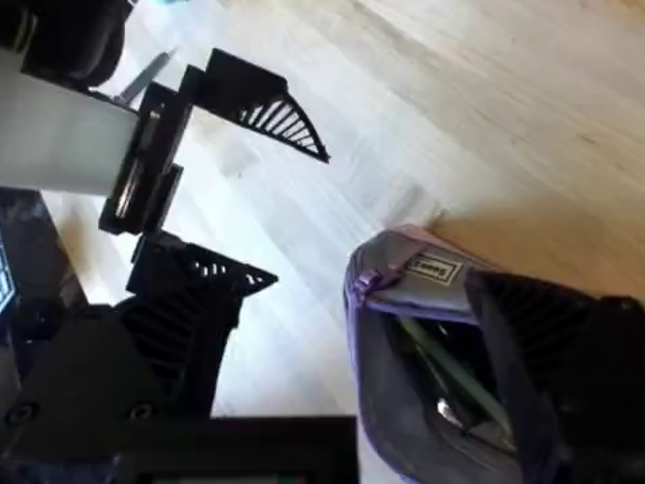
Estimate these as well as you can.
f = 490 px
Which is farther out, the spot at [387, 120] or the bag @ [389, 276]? the spot at [387, 120]
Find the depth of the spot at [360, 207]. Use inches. about 16.8 in
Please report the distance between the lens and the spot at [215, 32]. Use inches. about 22.7 in
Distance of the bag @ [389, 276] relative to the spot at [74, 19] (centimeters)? about 21.7 cm
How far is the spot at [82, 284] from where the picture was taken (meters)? about 0.696 m
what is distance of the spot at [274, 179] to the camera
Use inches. about 19.5 in
